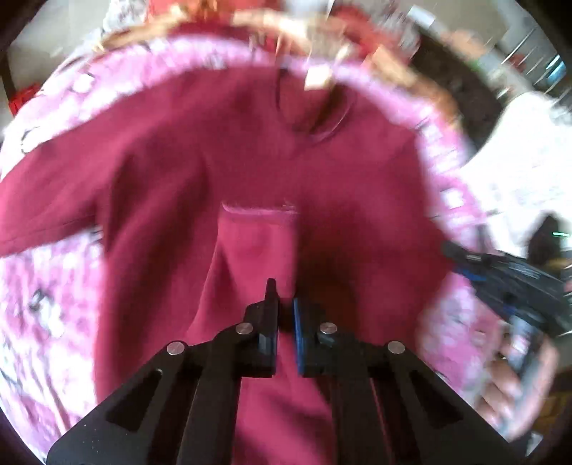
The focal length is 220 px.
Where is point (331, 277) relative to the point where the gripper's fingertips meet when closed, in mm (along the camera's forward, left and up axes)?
(52, -41, -2)

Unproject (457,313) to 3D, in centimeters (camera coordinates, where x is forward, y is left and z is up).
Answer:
(22.0, -24.2, -11.1)

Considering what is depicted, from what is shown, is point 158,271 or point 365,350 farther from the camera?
point 158,271

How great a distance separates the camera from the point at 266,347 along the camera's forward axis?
0.071 meters

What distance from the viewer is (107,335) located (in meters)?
0.109

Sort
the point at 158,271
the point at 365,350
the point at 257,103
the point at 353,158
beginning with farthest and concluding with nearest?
the point at 353,158
the point at 257,103
the point at 158,271
the point at 365,350

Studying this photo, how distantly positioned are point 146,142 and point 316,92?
0.169 meters

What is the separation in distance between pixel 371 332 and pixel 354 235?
3.63 inches

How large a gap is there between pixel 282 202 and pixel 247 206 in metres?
0.031

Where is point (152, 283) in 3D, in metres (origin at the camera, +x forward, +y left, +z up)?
(0.135, 0.094, -0.035)

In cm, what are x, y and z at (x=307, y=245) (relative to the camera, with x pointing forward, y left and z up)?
(18.4, -2.0, -1.0)

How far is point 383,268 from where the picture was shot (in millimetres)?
199

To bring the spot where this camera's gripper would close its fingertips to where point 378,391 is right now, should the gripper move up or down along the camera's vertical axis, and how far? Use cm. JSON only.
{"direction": "down", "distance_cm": 2.2}

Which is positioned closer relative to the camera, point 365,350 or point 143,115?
point 365,350

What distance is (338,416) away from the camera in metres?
0.043

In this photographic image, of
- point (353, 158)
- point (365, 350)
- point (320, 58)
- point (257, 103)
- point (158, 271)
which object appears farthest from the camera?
point (320, 58)

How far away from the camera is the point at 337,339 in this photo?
7.2 cm

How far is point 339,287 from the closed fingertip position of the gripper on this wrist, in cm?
7.2

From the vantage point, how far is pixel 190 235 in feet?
0.510

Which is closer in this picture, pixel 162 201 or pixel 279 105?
pixel 162 201

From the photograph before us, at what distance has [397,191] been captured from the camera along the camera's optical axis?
0.223 m

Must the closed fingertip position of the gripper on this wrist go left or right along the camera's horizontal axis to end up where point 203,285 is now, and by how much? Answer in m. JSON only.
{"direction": "left", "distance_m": 0.057}

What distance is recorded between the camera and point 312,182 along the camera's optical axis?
7.88 inches

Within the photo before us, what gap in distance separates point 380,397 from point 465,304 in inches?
12.16

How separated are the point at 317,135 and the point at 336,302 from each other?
0.162 m

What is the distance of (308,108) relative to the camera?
7.64 inches

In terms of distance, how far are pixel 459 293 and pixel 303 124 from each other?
1.013ft
